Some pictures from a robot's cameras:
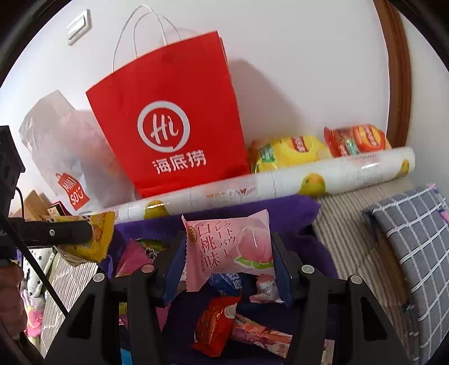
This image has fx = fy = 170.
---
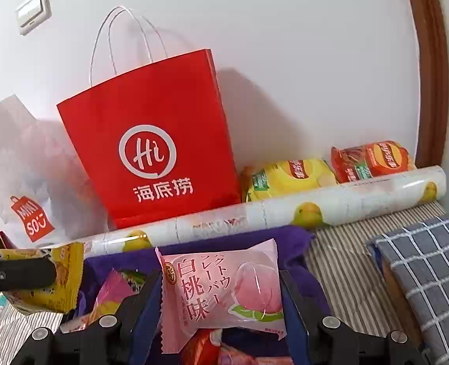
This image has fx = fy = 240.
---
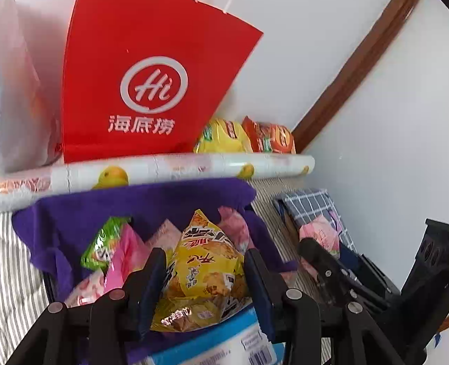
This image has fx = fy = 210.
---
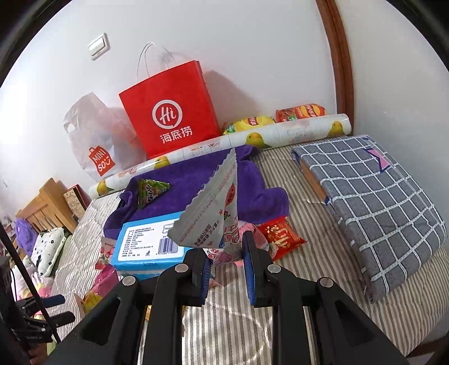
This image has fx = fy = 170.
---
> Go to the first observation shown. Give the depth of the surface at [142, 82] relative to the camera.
18.3 centimetres
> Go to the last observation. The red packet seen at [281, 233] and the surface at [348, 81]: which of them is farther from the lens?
the surface at [348, 81]
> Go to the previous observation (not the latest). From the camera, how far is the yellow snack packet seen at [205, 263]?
10.0 centimetres
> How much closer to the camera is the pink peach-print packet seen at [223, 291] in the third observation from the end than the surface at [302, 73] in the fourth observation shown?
35.1 centimetres
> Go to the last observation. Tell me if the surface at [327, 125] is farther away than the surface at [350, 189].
yep
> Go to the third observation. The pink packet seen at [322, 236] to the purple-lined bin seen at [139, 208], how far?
23.7 centimetres
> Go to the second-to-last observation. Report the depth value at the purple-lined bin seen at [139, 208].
28.4 centimetres
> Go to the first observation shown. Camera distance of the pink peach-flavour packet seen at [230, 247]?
11.6 centimetres
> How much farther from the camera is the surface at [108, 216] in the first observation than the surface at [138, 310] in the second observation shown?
6.7 centimetres
